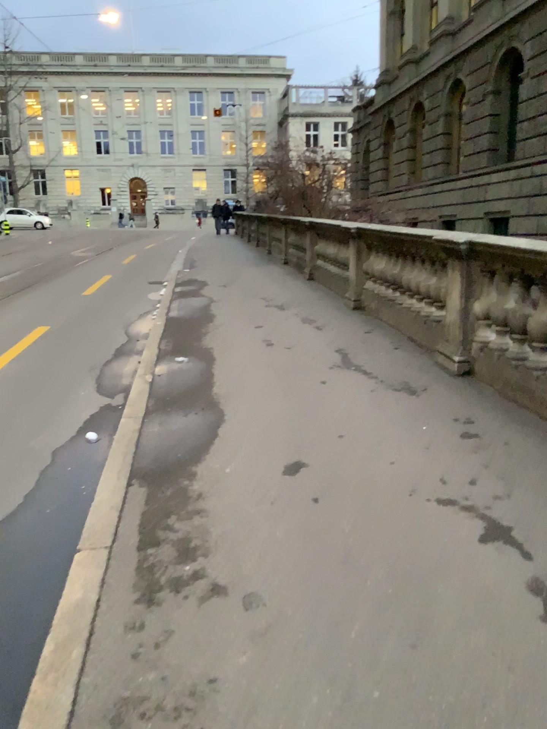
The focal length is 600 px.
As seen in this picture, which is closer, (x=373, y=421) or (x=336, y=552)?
(x=336, y=552)

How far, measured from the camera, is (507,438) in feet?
11.7

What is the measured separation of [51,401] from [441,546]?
3374mm

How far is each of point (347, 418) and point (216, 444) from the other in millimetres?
899

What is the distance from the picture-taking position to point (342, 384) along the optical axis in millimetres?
4625

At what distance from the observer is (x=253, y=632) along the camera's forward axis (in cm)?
207

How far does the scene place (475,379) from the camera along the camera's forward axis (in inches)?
178

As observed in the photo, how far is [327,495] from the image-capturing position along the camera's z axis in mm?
2992

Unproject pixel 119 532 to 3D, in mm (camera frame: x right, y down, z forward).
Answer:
(-693, 800, 2736)

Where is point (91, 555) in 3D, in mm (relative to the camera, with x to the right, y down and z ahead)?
(-775, 851, 2578)

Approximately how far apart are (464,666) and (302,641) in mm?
520

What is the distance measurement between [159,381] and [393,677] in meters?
3.48

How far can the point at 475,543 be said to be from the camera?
99.5 inches

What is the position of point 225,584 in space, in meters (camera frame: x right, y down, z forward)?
(-0.18, 0.88, 2.33)

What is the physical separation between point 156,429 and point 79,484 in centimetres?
69

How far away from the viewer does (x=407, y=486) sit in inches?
120

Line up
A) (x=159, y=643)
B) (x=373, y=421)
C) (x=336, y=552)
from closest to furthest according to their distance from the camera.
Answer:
1. (x=159, y=643)
2. (x=336, y=552)
3. (x=373, y=421)

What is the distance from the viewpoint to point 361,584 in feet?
7.57

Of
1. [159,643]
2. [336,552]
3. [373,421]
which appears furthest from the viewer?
[373,421]

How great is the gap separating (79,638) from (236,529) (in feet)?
2.74

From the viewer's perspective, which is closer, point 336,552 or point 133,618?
point 133,618

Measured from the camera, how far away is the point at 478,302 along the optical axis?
453cm
